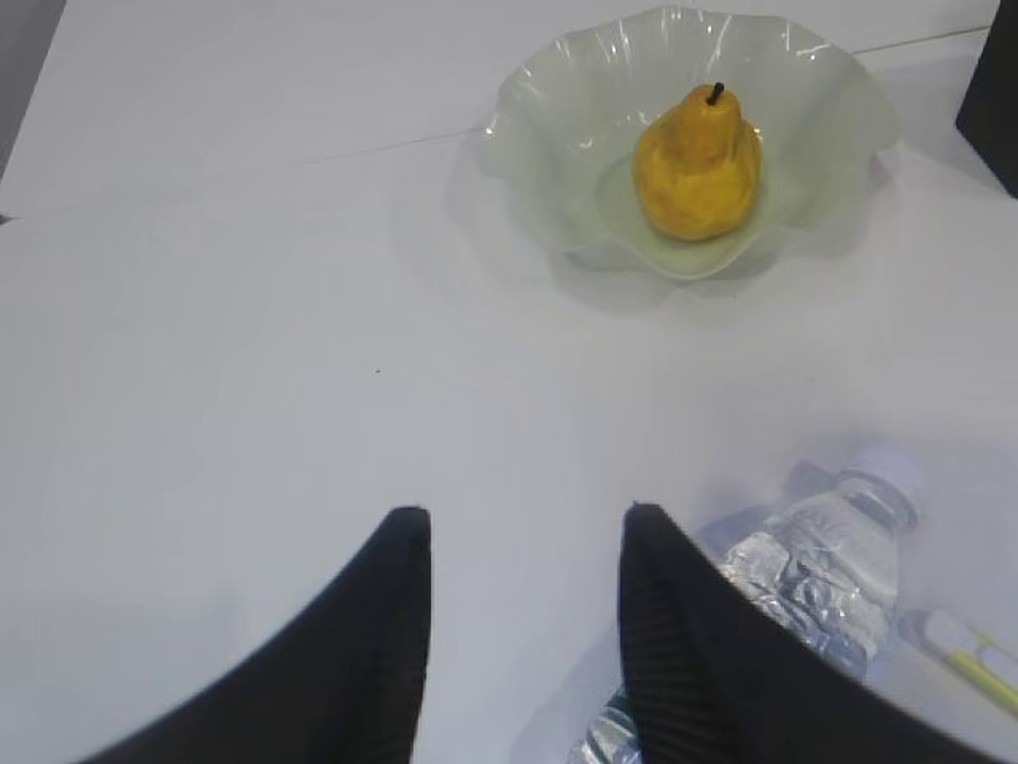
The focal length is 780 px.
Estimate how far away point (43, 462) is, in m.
0.406
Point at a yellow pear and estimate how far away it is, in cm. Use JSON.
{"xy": [697, 155], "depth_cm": 39.3}
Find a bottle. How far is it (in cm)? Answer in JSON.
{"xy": [818, 564], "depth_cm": 27.7}
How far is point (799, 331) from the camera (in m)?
0.398
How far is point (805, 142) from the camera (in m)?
0.451
